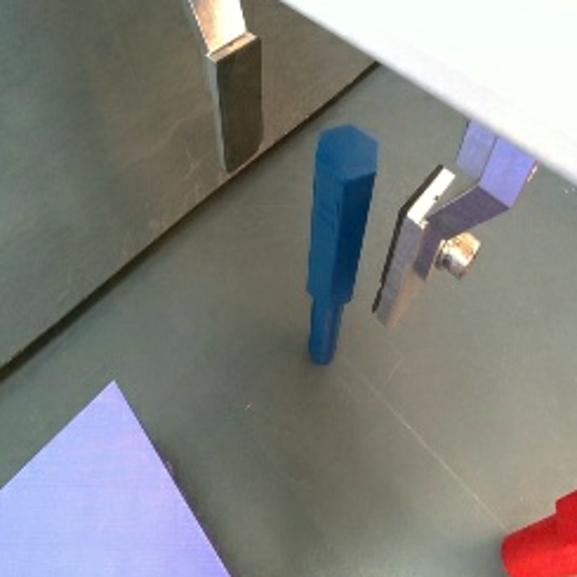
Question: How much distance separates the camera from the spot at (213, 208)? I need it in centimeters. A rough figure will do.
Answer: 25 centimeters.

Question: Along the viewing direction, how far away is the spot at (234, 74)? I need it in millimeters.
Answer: 128 millimeters.

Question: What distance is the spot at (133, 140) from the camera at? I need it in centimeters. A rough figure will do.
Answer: 22 centimeters.

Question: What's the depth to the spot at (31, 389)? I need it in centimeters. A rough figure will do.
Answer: 19 centimeters.

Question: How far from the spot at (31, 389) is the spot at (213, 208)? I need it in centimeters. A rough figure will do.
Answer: 13 centimeters.

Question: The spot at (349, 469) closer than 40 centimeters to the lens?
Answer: Yes.

